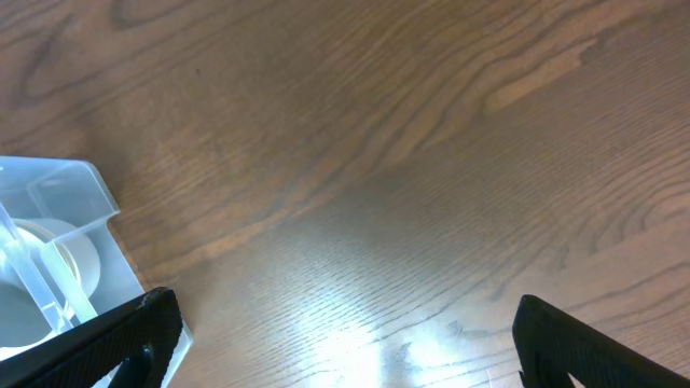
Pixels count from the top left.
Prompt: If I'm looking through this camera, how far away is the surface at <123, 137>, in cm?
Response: 36.1 cm

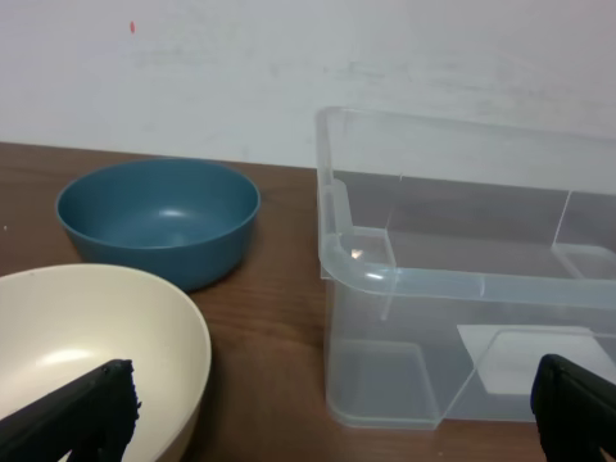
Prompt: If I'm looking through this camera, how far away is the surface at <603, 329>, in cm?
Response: 19.6 cm

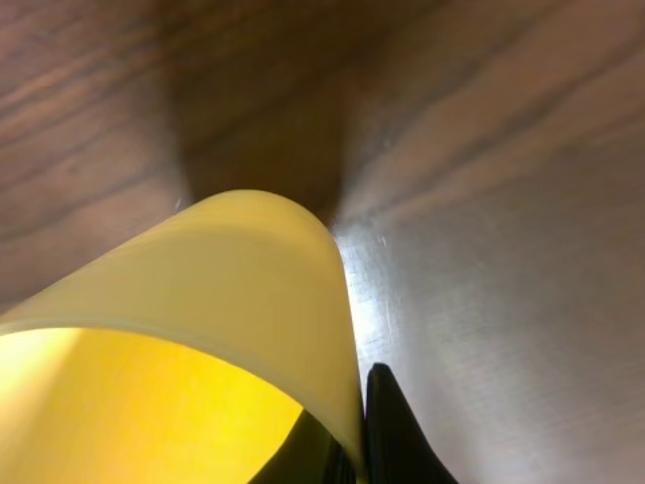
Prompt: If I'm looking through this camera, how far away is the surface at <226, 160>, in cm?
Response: 15.1 cm

